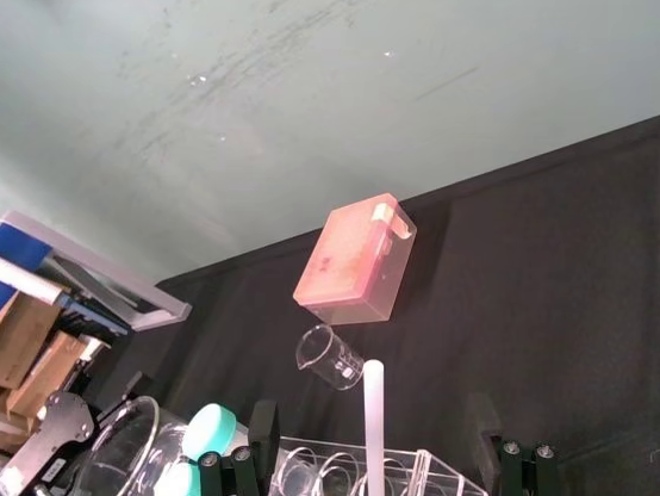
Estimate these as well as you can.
which is nearer, the rod or the spot at x=490, y=137

The rod.

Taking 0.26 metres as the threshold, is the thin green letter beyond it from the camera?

I can't tell, because I don't see any thin green letter.

Checking: how far is the spot at x=514, y=196 from my camera right now? No need to be exact.

0.42 metres.

